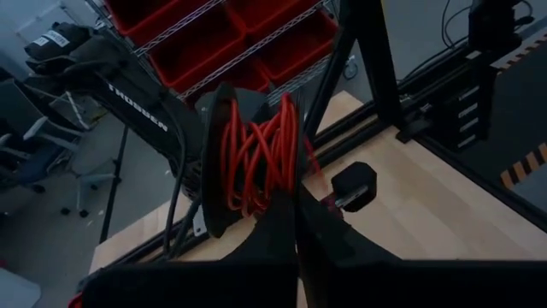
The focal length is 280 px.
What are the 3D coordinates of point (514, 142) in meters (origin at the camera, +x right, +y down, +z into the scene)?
(1.036, -0.060, 1.181)

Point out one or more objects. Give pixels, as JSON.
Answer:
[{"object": "red wire", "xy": [257, 149]}]

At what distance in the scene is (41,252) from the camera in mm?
2427

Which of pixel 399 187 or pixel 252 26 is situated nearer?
pixel 399 187

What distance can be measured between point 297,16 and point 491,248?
1.645 m

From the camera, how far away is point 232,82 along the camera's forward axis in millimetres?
1870

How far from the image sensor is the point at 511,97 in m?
1.337

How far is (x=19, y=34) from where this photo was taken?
3.486m

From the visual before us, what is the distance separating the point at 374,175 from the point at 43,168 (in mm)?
2916

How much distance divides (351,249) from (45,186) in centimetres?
453.1

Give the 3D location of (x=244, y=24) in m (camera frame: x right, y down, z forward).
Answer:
(-0.181, -0.786, 1.640)

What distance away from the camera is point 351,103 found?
2.050 feet

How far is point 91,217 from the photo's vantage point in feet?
8.033

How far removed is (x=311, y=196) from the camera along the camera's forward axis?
0.326 ft

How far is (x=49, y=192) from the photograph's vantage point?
10.790 feet

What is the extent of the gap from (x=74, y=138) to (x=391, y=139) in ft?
9.461

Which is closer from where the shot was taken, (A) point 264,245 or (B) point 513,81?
(A) point 264,245

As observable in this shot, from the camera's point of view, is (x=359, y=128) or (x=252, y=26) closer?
(x=359, y=128)
